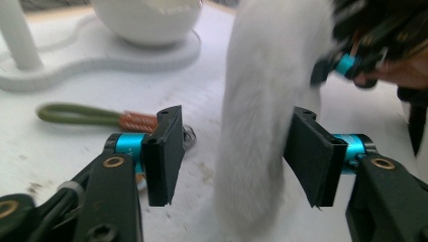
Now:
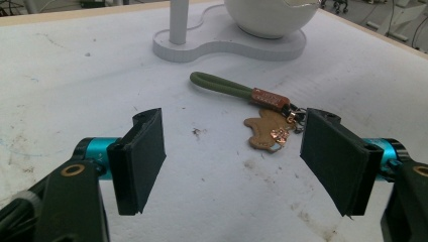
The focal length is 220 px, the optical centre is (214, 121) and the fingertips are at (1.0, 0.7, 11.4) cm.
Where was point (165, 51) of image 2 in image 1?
[7, 82]
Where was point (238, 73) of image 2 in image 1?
[116, 93]
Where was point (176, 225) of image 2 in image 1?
out of view
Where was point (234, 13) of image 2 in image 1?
[108, 25]
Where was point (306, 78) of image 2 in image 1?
[198, 86]
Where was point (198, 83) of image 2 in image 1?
[49, 118]
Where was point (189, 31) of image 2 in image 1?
[54, 51]
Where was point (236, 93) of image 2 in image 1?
[104, 122]
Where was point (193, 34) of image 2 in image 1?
[60, 54]
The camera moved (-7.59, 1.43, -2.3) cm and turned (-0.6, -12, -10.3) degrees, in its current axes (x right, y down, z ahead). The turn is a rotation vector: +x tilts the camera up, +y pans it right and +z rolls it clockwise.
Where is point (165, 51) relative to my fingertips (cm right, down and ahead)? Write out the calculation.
In image 1: (7, 82)
Lens distortion: small
With the camera's turn undone = (7, 82) rotated by (0.6, 12, 10.3) degrees = (88, 58)
Parallax in x = 88 - 165 = -77 px
Pixels from centre = 88 - 214 = -126 px
Depth = (focal length · move right - pixels from centre · move ahead) / parallax = (220 · (-7.59) - (-126) · (-2.3)) / (-77) = (-1669.8 - 289.8) / (-77) = -1959.6 / (-77) = 25.4 cm
Right of the camera = (x - centre x) · depth / focal length = (165 - 214) · 25.4 / 220 = -5.7 cm
Down from the camera = (y - centre y) · depth / focal length = (51 - 121) · 25.4 / 220 = -8.1 cm
Offset = (right, down, depth) - fingertips = (-5.7, -8.1, 25.4) - (1.0, 0.7, 11.4) = (-6.7, -8.8, 14.0) cm
Between the fingers? no
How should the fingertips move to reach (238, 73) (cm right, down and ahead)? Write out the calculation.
In image 1: (116, 93)
Lens distortion: small
With the camera's turn undone = (116, 93) rotated by (0.6, 12, 10.3) degrees = (173, 80)
Parallax in x = 173 - 238 = -65 px
Pixels from centre = 173 - 214 = -41 px
Depth = (focal length · move right - pixels from centre · move ahead) / parallax = (220 · (-7.59) - (-41) · (-2.3)) / (-65) = (-1669.8 - 94.3) / (-65) = -1764.1 / (-65) = 27.1 cm
Right of the camera = (x - centre x) · depth / focal length = (238 - 214) · 27.1 / 220 = 3.0 cm
Down from the camera = (y - centre y) · depth / focal length = (73 - 121) · 27.1 / 220 = -5.9 cm
Offset = (right, down, depth) - fingertips = (3.0, -5.9, 27.1) - (1.0, 0.7, 11.4) = (2.0, -6.6, 15.7) cm
Between the fingers? no
